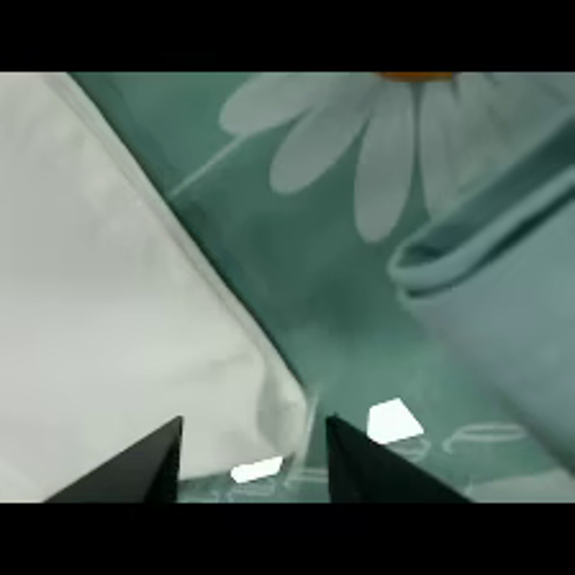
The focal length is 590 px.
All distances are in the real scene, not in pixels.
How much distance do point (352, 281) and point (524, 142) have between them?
0.057 metres

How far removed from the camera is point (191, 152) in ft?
0.566

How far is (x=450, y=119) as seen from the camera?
0.454 feet

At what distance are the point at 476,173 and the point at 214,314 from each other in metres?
0.094

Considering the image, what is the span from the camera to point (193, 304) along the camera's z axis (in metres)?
0.200

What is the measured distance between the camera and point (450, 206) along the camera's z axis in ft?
0.488

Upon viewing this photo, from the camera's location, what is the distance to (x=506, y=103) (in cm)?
13.2

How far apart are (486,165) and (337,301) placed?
57mm

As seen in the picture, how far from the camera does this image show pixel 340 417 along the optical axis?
0.203 m

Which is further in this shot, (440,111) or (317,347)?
(317,347)

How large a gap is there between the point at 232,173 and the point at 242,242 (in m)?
0.022

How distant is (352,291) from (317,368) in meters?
0.034

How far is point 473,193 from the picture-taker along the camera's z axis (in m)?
0.144

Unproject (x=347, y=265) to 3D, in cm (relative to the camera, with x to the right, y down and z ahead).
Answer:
(2.8, -1.6, 17.0)

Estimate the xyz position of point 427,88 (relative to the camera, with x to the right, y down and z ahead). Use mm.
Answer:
(41, -54, 137)

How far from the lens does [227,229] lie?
0.181m

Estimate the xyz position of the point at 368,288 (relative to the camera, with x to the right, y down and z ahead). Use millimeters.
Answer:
(35, -9, 171)

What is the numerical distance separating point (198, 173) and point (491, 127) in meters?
0.081

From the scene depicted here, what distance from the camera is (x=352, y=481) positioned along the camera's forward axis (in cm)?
16.3
